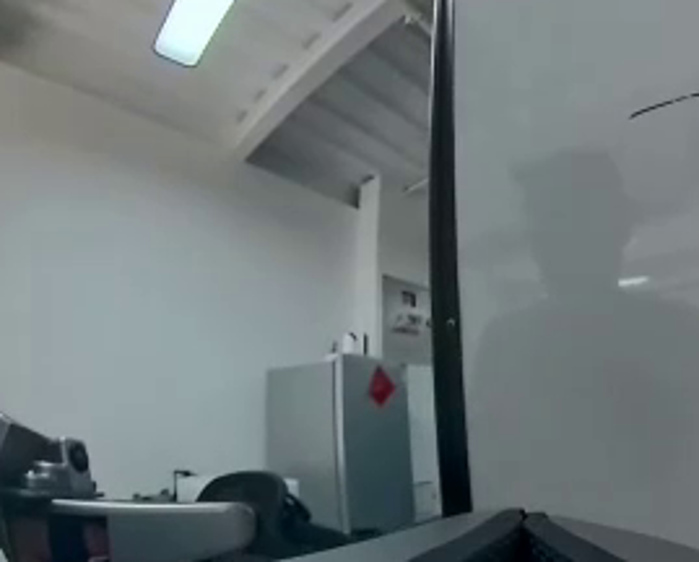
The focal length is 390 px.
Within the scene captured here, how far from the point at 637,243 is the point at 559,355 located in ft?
0.24

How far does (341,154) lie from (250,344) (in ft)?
5.18

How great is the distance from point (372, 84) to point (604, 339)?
8.646 feet

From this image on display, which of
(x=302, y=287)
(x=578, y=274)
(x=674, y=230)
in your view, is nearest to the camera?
(x=674, y=230)

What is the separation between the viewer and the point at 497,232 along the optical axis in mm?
234

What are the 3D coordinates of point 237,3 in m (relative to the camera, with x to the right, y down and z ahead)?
(-0.687, -1.412, 1.993)

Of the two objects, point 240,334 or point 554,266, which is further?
point 240,334

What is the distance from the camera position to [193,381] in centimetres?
236.5

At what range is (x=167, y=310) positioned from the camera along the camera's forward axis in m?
2.41

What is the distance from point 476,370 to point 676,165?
0.17 meters

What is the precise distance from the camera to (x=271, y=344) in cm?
267.7

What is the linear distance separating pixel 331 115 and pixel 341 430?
6.707 ft

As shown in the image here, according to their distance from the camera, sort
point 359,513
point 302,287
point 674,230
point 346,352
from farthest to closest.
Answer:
point 302,287 > point 346,352 > point 359,513 > point 674,230

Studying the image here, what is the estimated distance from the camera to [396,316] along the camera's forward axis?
119.38 inches

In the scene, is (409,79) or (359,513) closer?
(359,513)

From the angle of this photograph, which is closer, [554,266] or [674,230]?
[674,230]

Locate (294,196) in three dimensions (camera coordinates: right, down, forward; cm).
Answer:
(-41.9, -62.5, 312.5)

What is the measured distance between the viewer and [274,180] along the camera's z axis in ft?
10.05

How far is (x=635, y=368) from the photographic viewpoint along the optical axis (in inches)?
5.87

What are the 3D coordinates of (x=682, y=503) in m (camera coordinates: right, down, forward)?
(0.138, 0.103, 0.115)

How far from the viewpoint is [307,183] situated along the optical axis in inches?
128.61

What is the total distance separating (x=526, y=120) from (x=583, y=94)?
4.3cm

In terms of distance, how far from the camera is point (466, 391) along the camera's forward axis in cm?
22.2
